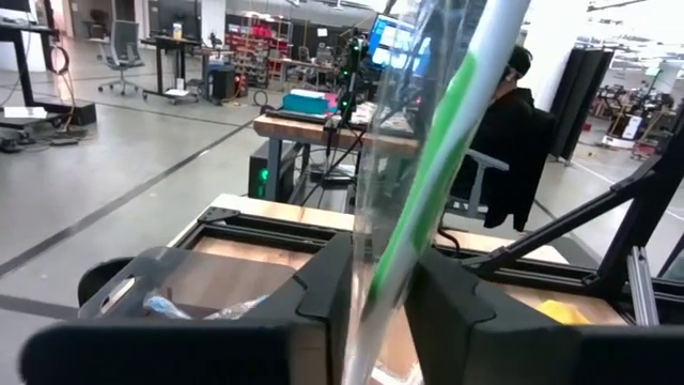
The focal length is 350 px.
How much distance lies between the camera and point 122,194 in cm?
264.1

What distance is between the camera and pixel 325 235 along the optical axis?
66.3 cm

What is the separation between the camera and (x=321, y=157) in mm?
3084

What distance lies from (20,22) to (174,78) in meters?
2.40

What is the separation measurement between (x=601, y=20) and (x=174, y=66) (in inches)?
246.32

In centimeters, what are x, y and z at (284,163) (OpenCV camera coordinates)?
(-35.8, -19.5, 209.4)

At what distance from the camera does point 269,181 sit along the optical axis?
1783 mm

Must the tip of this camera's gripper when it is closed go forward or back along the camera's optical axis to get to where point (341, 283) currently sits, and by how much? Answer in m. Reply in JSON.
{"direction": "back", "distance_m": 0.034}

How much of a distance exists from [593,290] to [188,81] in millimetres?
6289

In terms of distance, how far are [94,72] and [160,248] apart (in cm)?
646.8

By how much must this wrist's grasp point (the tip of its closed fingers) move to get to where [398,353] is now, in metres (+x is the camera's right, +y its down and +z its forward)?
(0.058, 0.182, 0.329)

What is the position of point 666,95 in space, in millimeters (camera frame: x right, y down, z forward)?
(4239, -1310, 4514)

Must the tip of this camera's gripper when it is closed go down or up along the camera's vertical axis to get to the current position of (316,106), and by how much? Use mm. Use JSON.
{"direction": "up", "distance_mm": 550}

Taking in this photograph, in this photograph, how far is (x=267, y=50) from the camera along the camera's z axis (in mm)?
5271

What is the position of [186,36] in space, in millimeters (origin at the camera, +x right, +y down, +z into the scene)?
(-2431, -2442, 5298)

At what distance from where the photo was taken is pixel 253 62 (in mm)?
5406

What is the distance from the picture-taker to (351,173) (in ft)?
10.04

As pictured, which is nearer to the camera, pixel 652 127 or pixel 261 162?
pixel 261 162

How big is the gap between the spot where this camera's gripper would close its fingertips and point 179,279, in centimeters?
41.8

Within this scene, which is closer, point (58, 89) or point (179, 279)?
point (179, 279)

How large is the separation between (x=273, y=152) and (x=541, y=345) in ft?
5.76

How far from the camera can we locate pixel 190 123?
4816mm

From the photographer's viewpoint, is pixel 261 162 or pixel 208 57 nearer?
pixel 261 162

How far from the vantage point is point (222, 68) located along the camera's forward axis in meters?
5.45

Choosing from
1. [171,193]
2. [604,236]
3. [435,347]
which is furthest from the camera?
[604,236]

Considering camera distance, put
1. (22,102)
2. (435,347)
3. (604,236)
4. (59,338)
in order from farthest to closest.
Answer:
(22,102) → (604,236) → (435,347) → (59,338)

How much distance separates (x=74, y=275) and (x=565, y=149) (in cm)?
541.4
